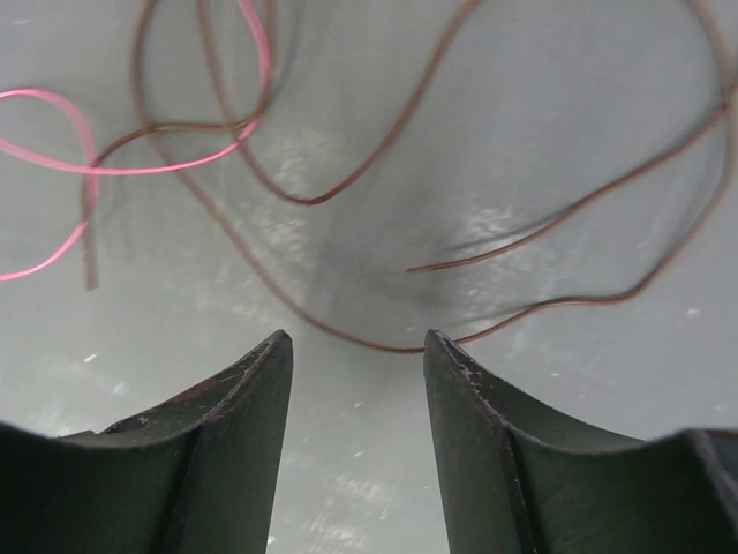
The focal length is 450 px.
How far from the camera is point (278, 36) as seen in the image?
140 millimetres

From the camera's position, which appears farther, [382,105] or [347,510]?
[347,510]

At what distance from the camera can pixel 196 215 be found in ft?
0.52

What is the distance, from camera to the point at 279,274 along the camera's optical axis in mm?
164

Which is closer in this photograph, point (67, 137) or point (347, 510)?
point (67, 137)

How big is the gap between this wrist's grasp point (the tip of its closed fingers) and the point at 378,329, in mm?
21

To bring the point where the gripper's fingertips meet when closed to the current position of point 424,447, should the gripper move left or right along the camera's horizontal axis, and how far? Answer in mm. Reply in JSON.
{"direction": "right", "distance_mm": 27}

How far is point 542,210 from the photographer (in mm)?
152

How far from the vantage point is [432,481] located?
18.9 centimetres

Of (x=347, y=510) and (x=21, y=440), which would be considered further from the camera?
(x=347, y=510)

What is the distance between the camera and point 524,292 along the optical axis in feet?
0.53

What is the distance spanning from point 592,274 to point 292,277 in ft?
0.35

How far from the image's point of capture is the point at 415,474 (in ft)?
0.62

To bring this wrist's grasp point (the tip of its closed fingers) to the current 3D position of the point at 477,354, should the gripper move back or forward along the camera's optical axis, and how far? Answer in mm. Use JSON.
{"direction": "forward", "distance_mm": 21}

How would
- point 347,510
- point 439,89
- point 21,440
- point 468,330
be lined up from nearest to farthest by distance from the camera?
point 21,440 → point 439,89 → point 468,330 → point 347,510

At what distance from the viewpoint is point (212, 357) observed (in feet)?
0.58

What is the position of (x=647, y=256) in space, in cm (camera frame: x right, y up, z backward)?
(9.6, 0.8, -15.5)

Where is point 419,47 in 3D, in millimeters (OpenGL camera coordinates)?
(16, 72, -139)

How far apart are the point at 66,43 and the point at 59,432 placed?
0.15 m

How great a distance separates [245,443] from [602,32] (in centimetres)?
15.0

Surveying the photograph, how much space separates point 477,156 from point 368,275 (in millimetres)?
55

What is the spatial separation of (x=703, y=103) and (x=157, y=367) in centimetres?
21.3

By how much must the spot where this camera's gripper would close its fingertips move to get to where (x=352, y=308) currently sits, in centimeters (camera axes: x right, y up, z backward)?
(-0.2, 1.0, -1.8)

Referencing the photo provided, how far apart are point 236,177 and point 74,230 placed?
65 mm

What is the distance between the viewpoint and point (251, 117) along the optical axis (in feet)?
0.48

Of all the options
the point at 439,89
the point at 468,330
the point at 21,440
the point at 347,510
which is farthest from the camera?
the point at 347,510

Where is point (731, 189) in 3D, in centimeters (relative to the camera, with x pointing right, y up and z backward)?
(11.9, 3.0, -14.7)
